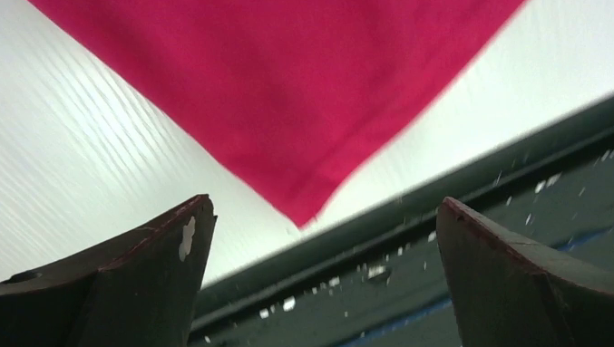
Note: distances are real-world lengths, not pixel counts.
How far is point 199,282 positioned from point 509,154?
19.9 cm

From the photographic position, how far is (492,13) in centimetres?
19.4

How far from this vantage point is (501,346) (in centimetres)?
9.3

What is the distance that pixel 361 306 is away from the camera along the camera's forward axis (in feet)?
0.92

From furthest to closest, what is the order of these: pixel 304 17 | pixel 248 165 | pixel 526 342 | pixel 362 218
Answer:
pixel 362 218
pixel 248 165
pixel 304 17
pixel 526 342

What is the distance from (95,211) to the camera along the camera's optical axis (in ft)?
0.73

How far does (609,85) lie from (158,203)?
27.3 cm

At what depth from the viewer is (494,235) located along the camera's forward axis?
4.05 inches

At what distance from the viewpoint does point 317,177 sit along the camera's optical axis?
0.23 metres

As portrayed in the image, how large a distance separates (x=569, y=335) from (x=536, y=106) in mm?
194

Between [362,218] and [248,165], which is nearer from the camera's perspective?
[248,165]

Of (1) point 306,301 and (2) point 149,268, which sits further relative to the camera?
(1) point 306,301

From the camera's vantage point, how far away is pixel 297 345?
0.29 meters

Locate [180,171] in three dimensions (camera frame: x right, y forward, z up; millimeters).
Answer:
(-69, 217, 1)

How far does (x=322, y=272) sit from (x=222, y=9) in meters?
0.17

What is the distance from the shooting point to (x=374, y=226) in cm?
25.2

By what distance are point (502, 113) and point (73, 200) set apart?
24.8cm

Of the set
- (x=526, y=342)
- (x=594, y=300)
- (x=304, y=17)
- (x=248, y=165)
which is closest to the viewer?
(x=594, y=300)

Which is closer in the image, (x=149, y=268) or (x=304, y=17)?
(x=149, y=268)

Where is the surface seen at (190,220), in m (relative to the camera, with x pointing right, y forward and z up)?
(-0.037, 0.125, -0.015)

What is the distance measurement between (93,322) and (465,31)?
0.20 meters

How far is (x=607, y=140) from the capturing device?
0.24m

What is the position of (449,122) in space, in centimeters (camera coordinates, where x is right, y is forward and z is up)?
(8.2, 22.2, 2.9)
